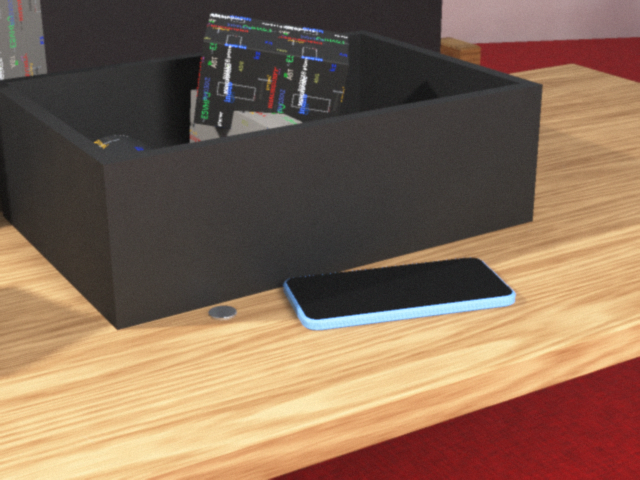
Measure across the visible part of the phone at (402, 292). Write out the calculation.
Actual span ≈ 15.8 cm
Edge pixels: (291, 305), (502, 281)
Apparent span = √((502 − 291)² + (305 − 281)²) = 212 px
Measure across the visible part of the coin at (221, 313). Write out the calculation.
Actual span ≈ 2.0 cm
Edge pixels: (208, 313), (236, 313)
Apparent span = 236 − 208 = 28 px
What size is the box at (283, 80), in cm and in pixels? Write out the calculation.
Actual span ≈ 12.0 cm
Edge pixels: (200, 67), (343, 90)
Apparent span = √((343 − 200)² + (90 − 67)²) = 145 px
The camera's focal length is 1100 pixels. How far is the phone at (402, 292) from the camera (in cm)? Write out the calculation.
Depth = focal length × actual span / apparent span = 1100 × 15.8 / 212 = 82.0 cm
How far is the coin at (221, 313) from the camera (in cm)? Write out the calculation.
Depth = focal length × actual span / apparent span = 1100 × 2.0 / 28 = 78.6 cm
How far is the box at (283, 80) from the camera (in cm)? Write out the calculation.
Depth = focal length × actual span / apparent span = 1100 × 12.0 / 145 = 91.0 cm
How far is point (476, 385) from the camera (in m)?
0.704
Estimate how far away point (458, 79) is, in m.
0.969
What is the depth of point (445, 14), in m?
4.347
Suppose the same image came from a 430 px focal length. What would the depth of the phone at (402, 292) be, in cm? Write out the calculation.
Depth = focal length × actual span / apparent span = 430 × 15.8 / 212 = 32.0 cm
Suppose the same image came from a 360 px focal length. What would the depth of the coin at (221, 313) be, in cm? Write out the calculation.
Depth = focal length × actual span / apparent span = 360 × 2.0 / 28 = 25.7 cm
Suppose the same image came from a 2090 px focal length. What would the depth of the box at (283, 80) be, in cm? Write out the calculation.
Depth = focal length × actual span / apparent span = 2090 × 12.0 / 145 = 173.0 cm
